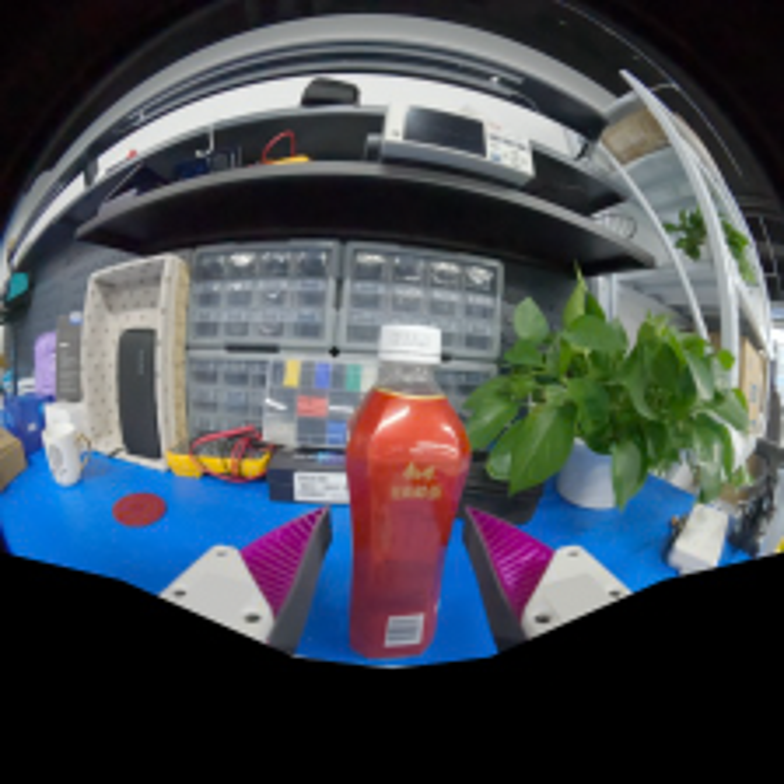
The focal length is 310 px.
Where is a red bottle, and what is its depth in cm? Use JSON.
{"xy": [407, 519], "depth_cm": 13.2}
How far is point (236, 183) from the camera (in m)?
0.307
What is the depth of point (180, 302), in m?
0.405
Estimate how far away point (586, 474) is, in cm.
37.3
